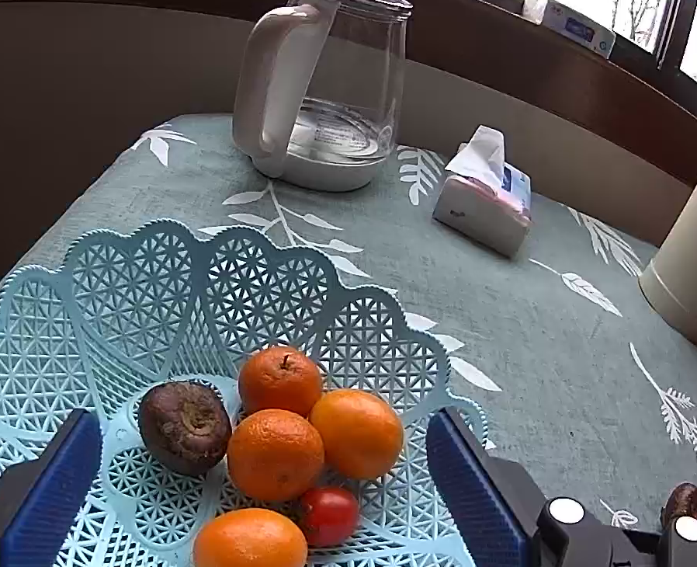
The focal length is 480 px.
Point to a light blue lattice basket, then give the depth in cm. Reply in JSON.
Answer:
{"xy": [141, 277], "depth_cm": 21.9}

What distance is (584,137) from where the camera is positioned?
653 millimetres

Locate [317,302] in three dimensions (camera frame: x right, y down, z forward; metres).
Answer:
(-0.016, 0.010, 0.256)

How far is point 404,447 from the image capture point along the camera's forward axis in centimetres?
21.7

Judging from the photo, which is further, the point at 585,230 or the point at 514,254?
the point at 585,230

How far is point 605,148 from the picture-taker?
660 mm

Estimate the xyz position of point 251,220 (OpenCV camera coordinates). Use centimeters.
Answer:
(-7.2, -4.7, 35.1)

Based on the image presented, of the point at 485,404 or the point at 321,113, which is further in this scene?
the point at 321,113

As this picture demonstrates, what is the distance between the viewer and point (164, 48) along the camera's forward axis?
565mm

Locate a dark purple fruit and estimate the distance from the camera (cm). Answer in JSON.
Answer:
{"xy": [185, 426], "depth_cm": 17.7}

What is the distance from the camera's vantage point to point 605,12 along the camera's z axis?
2.242ft

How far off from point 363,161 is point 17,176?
0.607 m

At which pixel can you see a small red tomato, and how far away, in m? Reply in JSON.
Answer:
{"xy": [329, 514], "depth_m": 0.175}

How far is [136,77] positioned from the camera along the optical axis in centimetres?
58.3

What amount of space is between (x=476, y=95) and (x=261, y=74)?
1.297ft

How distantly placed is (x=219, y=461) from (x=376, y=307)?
11.2 centimetres

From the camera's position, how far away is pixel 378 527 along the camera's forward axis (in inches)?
7.36

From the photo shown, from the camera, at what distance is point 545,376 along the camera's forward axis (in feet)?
1.066

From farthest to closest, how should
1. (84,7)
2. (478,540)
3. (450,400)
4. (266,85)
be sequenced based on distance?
(84,7) > (266,85) > (450,400) > (478,540)

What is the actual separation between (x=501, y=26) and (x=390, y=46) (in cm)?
27.9
